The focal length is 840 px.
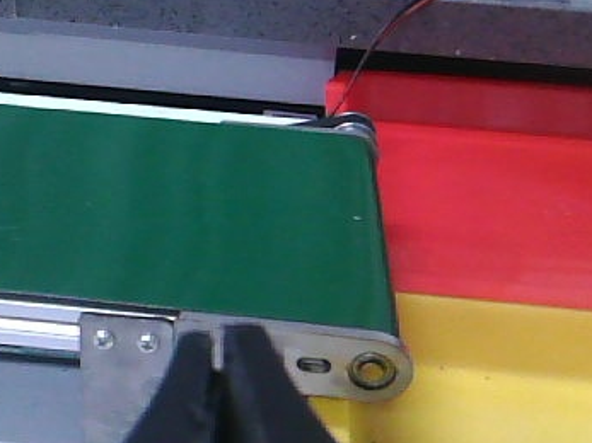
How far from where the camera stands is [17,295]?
11.39 inches

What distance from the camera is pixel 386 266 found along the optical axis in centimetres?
33.1

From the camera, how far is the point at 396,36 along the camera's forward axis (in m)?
0.551

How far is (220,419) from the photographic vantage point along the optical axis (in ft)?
0.298

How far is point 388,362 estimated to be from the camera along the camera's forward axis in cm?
29.4

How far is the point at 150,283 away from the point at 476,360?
159 mm

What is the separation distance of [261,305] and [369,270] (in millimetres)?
48

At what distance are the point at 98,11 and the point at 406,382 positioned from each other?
0.359 m

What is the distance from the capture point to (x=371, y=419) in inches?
13.91

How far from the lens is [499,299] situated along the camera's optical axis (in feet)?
1.249

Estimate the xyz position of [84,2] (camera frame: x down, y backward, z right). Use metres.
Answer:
(-0.146, -0.542, -0.140)

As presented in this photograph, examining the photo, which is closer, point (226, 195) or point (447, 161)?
point (226, 195)

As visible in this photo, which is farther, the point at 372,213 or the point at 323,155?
the point at 323,155

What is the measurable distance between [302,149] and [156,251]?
0.109 m

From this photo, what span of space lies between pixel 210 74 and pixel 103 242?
28.6 cm

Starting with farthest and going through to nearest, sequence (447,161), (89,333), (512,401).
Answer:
(447,161)
(512,401)
(89,333)

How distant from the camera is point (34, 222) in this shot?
1.076 feet

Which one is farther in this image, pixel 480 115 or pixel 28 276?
pixel 480 115

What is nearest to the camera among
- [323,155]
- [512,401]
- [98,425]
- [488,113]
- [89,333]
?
[89,333]

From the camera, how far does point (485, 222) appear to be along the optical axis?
1.612ft

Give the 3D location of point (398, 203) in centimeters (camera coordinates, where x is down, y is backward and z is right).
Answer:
(-1.1, -49.8, 5.9)

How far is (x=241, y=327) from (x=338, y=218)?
24.1cm

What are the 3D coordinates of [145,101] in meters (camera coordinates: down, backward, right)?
(-0.087, -0.598, -0.109)
